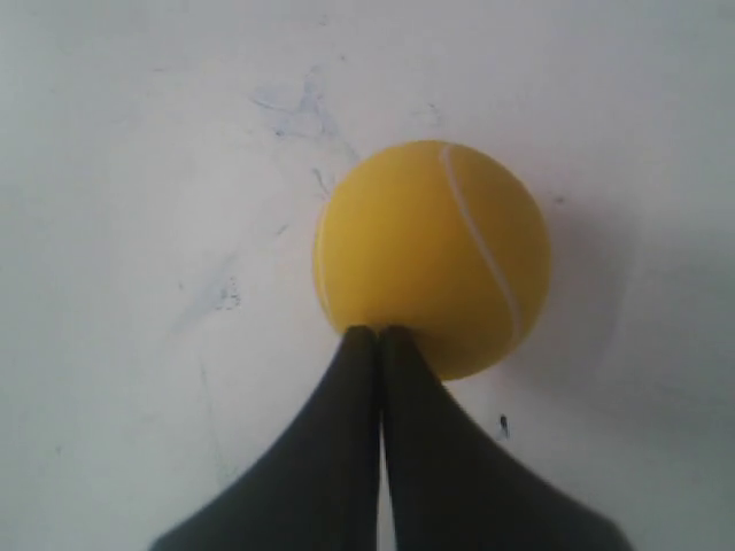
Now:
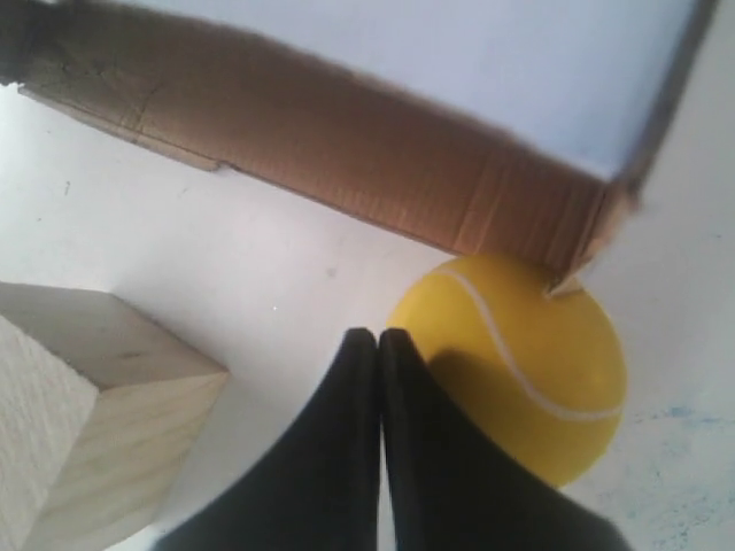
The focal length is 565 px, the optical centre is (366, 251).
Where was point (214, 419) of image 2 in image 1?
out of view
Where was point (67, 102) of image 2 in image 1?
out of view
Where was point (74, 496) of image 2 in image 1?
out of view
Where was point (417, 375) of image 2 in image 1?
on the gripper
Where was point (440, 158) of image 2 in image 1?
out of view
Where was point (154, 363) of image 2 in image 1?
out of view
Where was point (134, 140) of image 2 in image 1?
out of view
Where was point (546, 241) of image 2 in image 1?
out of view
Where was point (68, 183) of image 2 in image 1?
out of view
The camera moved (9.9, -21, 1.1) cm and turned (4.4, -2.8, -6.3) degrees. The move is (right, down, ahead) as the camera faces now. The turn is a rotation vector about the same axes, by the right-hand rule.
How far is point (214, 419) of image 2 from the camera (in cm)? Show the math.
Match in image 1: out of view, so can't triangulate
Estimated depth ≈ 19.3 cm
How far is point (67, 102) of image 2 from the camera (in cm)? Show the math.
Match in image 1: out of view, so can't triangulate
Estimated depth ≈ 23.6 cm
